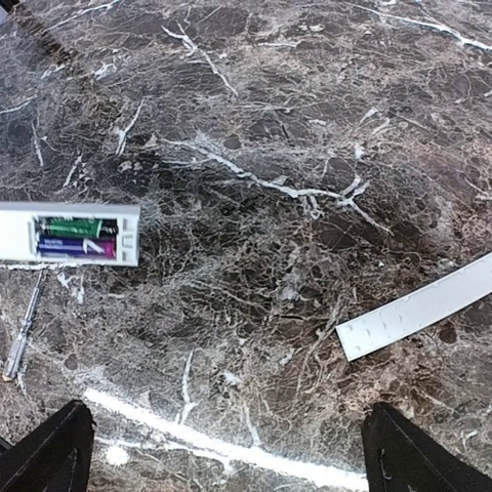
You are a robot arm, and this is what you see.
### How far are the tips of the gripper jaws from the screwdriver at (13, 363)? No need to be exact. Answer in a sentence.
The straight-line distance between the gripper tips and the screwdriver at (13, 363) is 13 inches.

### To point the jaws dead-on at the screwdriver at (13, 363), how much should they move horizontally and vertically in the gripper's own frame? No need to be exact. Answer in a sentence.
To center the screwdriver at (13, 363) on the tool axis, the gripper moves 9 inches to the left and 6 inches down.

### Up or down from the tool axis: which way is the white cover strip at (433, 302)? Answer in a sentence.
In the gripper frame, the vertical direction toward the white cover strip at (433, 302) is down.

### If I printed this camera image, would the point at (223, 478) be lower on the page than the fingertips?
Yes.

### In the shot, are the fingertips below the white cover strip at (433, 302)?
Yes.

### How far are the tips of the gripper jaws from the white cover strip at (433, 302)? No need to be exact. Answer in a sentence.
The straight-line distance between the gripper tips and the white cover strip at (433, 302) is 8 inches.

